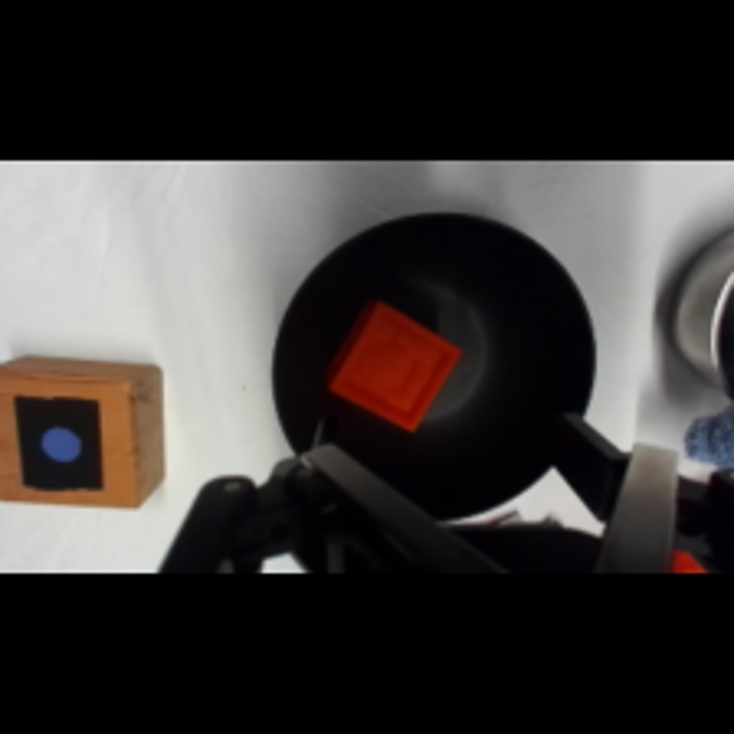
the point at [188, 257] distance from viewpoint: 25.2 cm
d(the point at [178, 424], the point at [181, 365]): 4.3 cm
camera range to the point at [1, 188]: 23.8 cm
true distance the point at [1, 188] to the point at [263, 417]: 20.9 cm
